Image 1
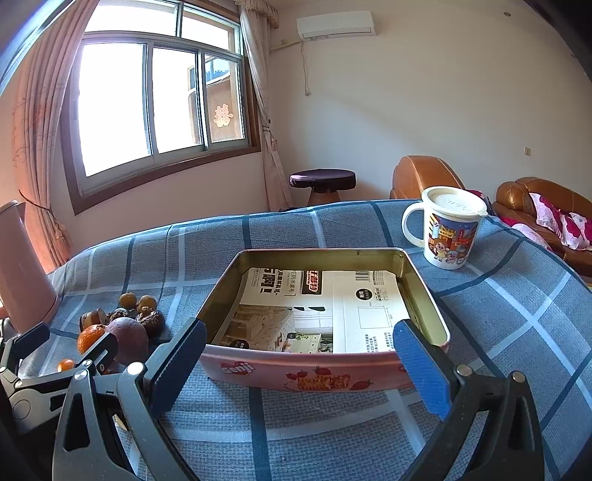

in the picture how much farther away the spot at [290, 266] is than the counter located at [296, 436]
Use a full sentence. The depth gap between the counter located at [296, 436] and the farther spot at [290, 266] is 16.1 centimetres.
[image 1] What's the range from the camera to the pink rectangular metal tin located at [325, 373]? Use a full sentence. The estimated depth of the pink rectangular metal tin located at [325, 373] from the camera is 14.0 centimetres.
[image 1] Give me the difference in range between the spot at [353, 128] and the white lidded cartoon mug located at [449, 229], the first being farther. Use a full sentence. Along the optical axis, the spot at [353, 128] is offset behind the white lidded cartoon mug located at [449, 229] by 179.6 centimetres.
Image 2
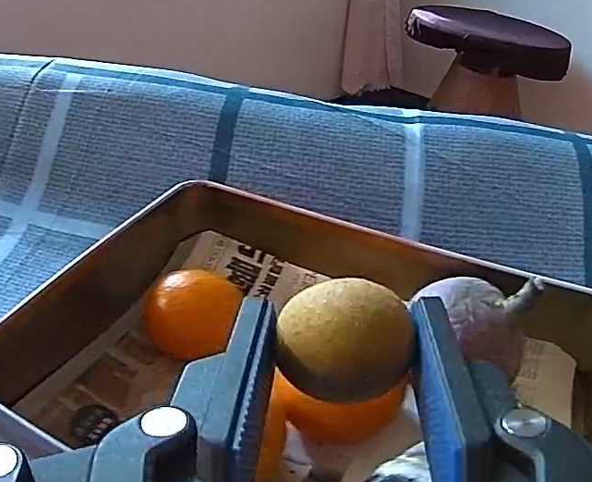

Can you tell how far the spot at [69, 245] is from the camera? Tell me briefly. The depth of the spot at [69, 245] is 28.0 centimetres.
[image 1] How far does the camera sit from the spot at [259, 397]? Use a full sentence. The camera sees the spot at [259, 397] at a depth of 15.3 centimetres.
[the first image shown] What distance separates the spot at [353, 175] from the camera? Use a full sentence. The camera is separated from the spot at [353, 175] by 188.1 centimetres.
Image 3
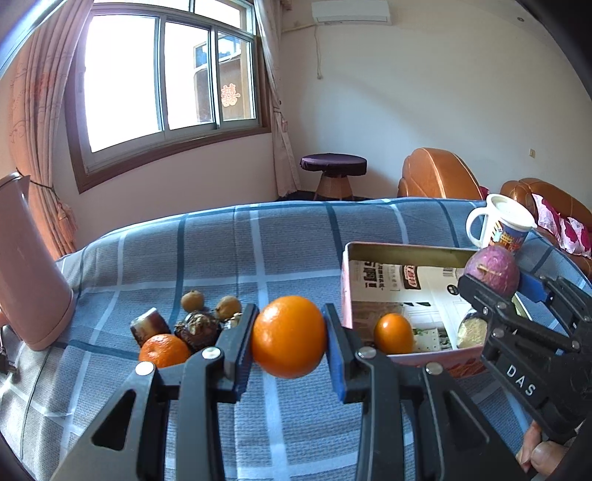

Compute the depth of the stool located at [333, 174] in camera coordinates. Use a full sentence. The camera is separated from the stool located at [333, 174] by 185.5 centimetres.
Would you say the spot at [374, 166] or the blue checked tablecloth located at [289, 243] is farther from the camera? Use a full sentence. Out of the spot at [374, 166] and the blue checked tablecloth located at [289, 243], the one further from the camera is the spot at [374, 166].
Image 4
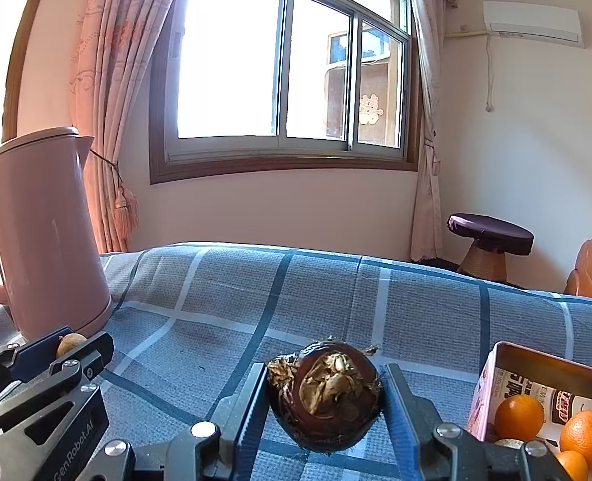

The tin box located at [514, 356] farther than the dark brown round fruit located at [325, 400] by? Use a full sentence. Measured from the camera, the tin box located at [514, 356] sits behind the dark brown round fruit located at [325, 400] by 9.9 centimetres.
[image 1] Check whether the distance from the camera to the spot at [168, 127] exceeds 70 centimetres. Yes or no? yes
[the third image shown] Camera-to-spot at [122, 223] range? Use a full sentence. In camera coordinates, the spot at [122, 223] has a depth of 89.7 centimetres.
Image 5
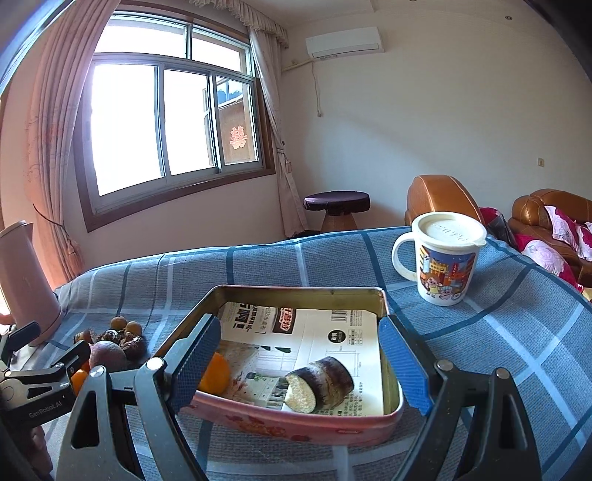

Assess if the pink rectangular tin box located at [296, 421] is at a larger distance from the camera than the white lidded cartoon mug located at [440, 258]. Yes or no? no
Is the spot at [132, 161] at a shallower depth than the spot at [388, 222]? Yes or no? yes
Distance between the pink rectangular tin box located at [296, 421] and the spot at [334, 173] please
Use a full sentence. The Euclidean distance from the pink rectangular tin box located at [296, 421] to the spot at [334, 173] measures 245.0 centimetres.
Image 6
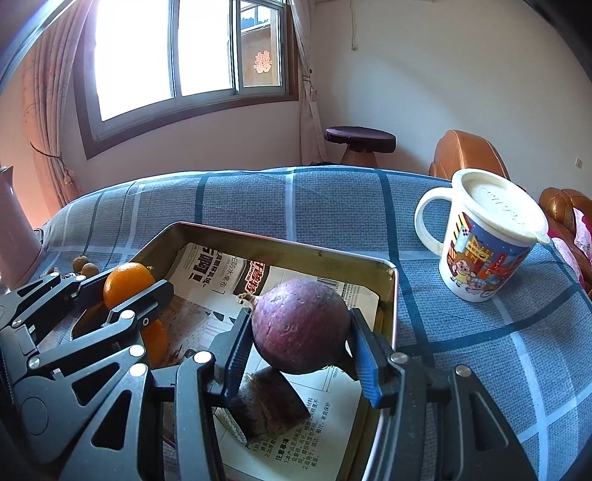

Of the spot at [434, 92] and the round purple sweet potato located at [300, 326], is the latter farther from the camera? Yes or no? no
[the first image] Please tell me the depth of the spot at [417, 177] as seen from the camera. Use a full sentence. The spot at [417, 177] appears at a camera distance of 105.7 centimetres.
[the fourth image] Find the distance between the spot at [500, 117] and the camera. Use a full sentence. The distance from the camera to the spot at [500, 117] is 183.0 centimetres.
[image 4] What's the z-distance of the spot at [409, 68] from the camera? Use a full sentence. The distance between the lens and the spot at [409, 68] is 188.8 centimetres.
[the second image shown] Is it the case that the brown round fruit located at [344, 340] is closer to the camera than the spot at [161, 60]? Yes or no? yes
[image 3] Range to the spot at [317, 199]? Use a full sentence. Along the camera's viewing axis, the spot at [317, 199] is 205.9 centimetres out.
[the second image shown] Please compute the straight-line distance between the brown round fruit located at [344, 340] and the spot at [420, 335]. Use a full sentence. The direct distance between the brown round fruit located at [344, 340] and the spot at [420, 335] works out to 1.6 centimetres.
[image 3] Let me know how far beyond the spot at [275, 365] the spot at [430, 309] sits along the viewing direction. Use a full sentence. The front-to-back separation from the spot at [275, 365] back to the spot at [430, 309] is 12.6 centimetres.
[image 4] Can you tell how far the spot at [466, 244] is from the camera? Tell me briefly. The scene depth at the spot at [466, 244] is 213.6 centimetres.
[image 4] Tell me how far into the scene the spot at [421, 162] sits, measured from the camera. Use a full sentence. The spot at [421, 162] appears at a camera distance of 211.0 centimetres.
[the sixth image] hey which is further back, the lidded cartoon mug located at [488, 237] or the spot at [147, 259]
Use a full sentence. When the lidded cartoon mug located at [488, 237] and the spot at [147, 259] are compared by camera distance, the farther is the spot at [147, 259].
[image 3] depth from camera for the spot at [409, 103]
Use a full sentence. The camera's distance to the spot at [409, 103] comes out to 165.9 centimetres.
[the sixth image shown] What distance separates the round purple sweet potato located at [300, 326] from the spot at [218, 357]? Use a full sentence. The distance separating the round purple sweet potato located at [300, 326] and the spot at [218, 357] is roughly 3.5 centimetres.
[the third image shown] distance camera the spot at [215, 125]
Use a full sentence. From the lens, the spot at [215, 125] is about 145.7 centimetres away.
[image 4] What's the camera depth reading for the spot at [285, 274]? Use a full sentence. The image puts the spot at [285, 274] at a depth of 31.3 centimetres.
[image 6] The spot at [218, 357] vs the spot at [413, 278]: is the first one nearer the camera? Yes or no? yes
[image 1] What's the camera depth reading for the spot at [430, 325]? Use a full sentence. The camera's distance to the spot at [430, 325] comes out to 16.5 centimetres.
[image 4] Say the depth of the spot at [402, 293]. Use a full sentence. Along the camera's viewing axis, the spot at [402, 293] is 27.7 centimetres out.
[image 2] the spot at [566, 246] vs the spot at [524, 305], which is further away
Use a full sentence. Seen from the camera, of the spot at [566, 246] and the spot at [524, 305] the further one is the spot at [566, 246].
